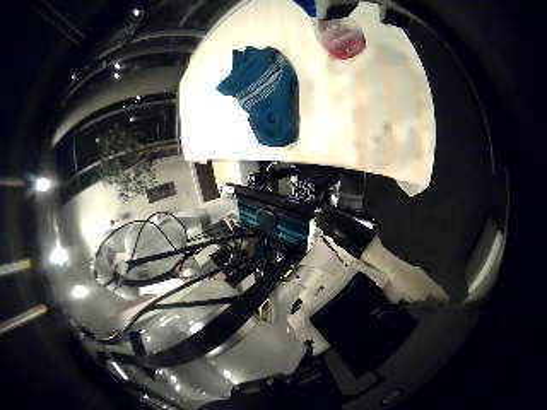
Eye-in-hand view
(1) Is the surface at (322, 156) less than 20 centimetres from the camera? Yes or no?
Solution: No.
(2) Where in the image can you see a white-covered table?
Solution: (376, 128)
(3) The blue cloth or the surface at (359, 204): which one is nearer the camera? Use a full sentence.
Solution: Between the blue cloth and the surface at (359, 204), the lens is nearest to the blue cloth.
